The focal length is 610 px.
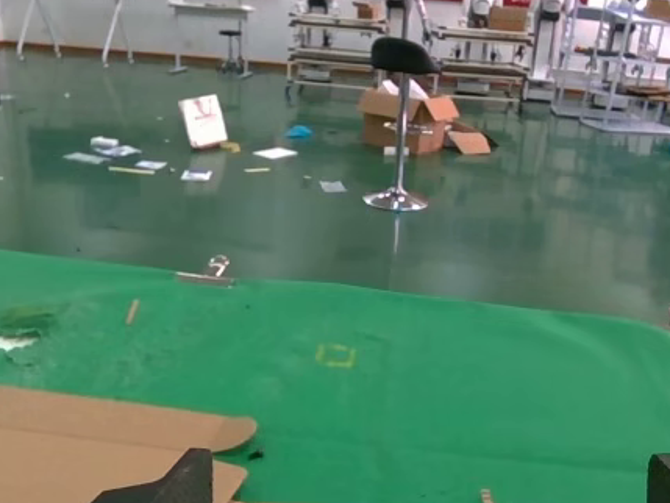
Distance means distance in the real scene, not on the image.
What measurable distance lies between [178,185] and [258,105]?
1.986 m

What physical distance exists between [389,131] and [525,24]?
1.999m

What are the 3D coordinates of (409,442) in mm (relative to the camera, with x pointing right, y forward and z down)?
(65, 527, 161)

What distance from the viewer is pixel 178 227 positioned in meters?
2.981

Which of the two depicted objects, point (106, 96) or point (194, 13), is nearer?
point (106, 96)

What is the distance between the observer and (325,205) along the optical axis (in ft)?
10.857

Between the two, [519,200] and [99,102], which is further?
[99,102]

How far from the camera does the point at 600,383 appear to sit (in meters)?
0.608

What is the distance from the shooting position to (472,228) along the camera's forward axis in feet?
9.912

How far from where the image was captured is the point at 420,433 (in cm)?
53.8

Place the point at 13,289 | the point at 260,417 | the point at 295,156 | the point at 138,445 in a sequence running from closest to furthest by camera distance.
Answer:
1. the point at 138,445
2. the point at 260,417
3. the point at 13,289
4. the point at 295,156

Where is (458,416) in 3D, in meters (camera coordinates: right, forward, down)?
(0.113, 0.559, 0.149)

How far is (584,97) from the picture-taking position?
5073 millimetres

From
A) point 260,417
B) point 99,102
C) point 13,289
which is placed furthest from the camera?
point 99,102

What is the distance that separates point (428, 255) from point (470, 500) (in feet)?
7.571

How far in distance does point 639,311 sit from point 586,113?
3.183m

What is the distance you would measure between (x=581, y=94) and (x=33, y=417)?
5.585m

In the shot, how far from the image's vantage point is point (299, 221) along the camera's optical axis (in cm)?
309.7

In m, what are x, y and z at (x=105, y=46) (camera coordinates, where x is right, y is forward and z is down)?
(-2.310, 6.261, -2.084)

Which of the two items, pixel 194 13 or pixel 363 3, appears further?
pixel 194 13

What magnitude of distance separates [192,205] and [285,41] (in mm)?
3237

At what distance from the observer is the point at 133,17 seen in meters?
6.169

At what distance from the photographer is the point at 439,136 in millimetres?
4168
